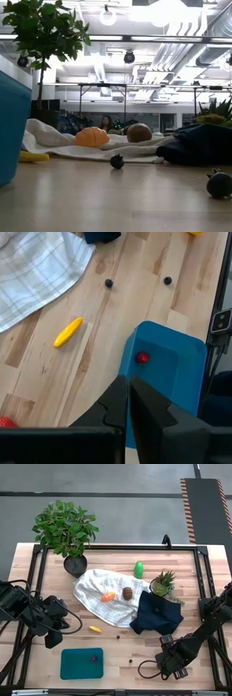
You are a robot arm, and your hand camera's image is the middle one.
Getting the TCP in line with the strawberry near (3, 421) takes 16.8 cm left and 14.5 cm down.
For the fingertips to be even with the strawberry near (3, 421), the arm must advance 15.0 cm.
